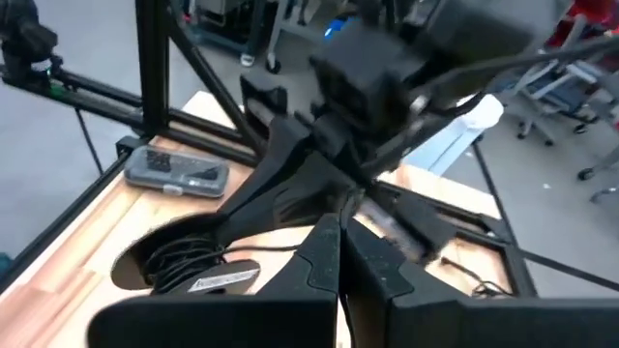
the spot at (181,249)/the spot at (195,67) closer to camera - the spot at (181,249)
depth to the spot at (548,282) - 68 inches
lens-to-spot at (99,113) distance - 23 inches
